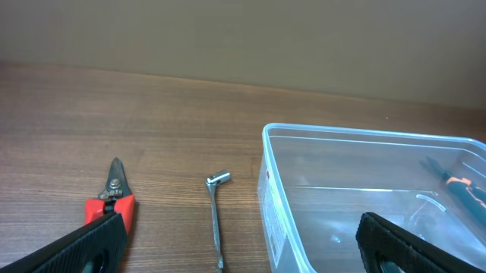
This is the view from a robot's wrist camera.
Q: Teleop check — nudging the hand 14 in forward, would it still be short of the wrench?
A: No.
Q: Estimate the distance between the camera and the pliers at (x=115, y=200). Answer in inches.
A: Its depth is about 10.8 in.
